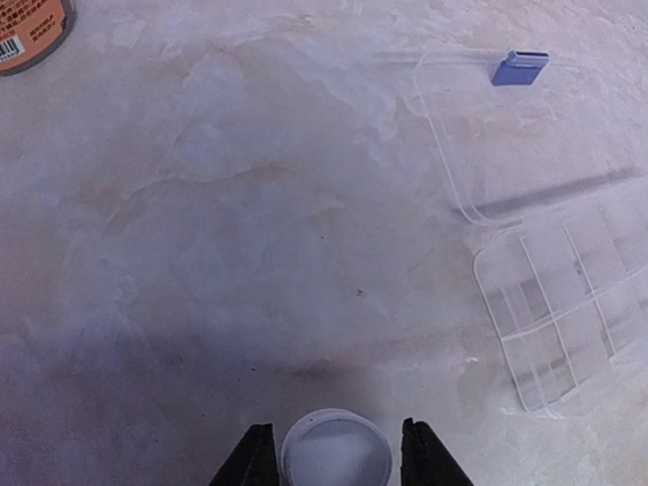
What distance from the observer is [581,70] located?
182 millimetres

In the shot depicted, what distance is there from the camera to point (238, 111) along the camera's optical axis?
0.14 m

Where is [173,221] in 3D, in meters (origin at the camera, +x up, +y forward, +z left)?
(0.006, 0.120, 0.046)

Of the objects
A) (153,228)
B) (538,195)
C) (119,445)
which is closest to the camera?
(119,445)

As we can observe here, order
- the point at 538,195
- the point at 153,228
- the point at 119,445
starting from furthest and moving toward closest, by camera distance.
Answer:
the point at 538,195 → the point at 153,228 → the point at 119,445

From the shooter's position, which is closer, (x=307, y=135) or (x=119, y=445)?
(x=119, y=445)

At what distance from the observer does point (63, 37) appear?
0.13 meters

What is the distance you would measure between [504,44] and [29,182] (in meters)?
0.22

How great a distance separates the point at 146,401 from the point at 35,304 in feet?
0.15

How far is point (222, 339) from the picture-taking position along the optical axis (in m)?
0.11

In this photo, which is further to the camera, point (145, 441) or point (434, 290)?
point (434, 290)

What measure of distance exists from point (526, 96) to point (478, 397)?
5.28 inches

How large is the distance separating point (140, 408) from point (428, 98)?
149 millimetres

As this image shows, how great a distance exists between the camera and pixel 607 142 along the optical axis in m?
0.17

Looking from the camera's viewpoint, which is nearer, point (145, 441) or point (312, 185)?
point (145, 441)

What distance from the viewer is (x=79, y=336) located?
0.10 metres

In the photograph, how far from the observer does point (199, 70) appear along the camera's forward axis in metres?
0.14

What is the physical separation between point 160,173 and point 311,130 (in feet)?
0.17

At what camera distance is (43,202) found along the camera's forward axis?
114 mm

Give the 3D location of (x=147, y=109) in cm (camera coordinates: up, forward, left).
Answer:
(4.7, 13.1, 6.3)

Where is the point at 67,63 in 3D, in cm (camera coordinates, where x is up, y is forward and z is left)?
(7.3, 13.2, 10.5)

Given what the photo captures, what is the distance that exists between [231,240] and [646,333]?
173mm

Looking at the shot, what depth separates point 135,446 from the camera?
97 mm
